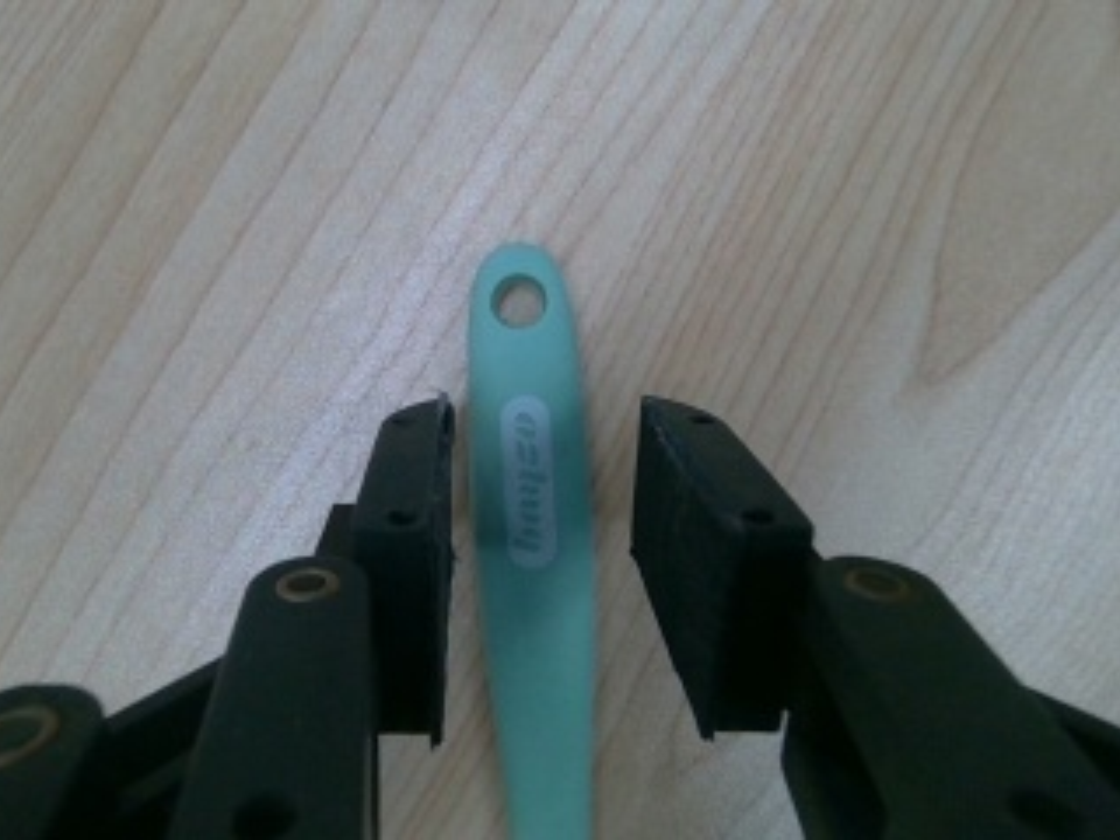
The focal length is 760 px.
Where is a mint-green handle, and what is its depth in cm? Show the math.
Position in the image: (530, 446)
Edges: (478, 546), (589, 539)
Span in the image = sqrt((589 - 478)**2 + (546 - 539)**2) = 111 px
Actual span ~ 1.6 cm
Distance from the camera = focal length * actual span / span in the image = 760 * 1.6 / 111 = 11.0 cm
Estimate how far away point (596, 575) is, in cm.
11.3
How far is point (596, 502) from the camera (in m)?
0.12
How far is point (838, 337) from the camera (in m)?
0.11
